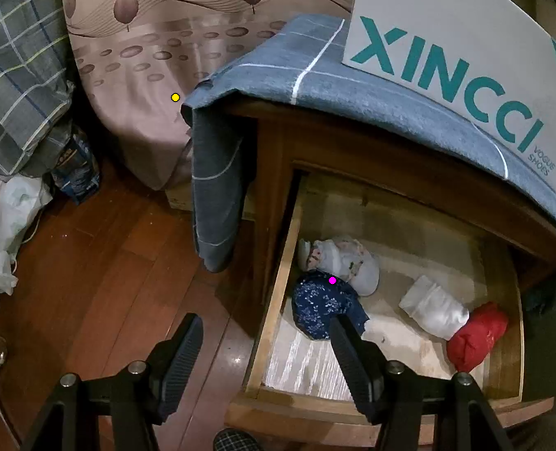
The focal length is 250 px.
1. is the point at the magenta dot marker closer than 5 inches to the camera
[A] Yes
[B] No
[B]
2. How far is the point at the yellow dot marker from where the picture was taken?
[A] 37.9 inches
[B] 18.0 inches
[B]
